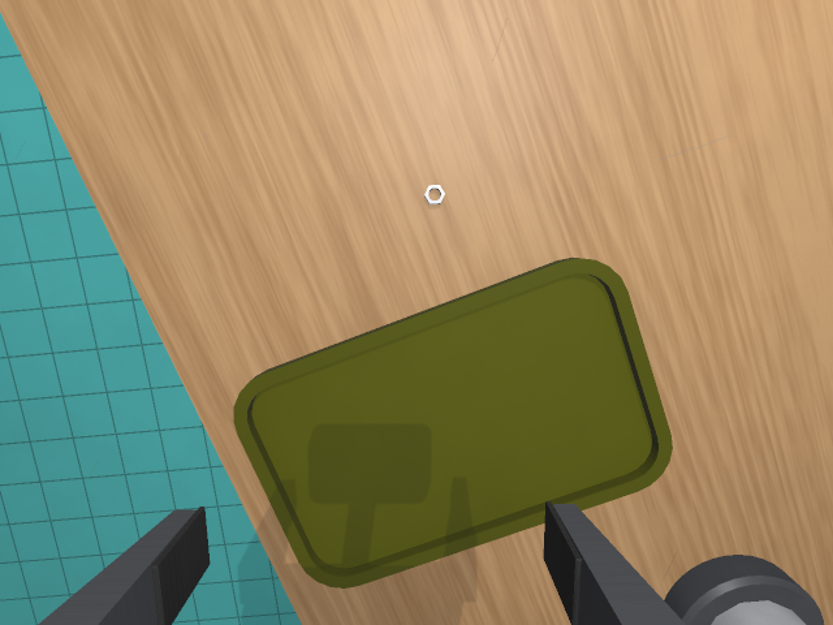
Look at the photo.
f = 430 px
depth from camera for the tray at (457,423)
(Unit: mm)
252 mm
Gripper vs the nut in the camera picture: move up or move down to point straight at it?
up
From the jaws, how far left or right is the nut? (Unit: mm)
right: 24 mm
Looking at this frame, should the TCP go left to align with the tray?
nope
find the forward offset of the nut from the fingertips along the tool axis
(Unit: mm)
133 mm
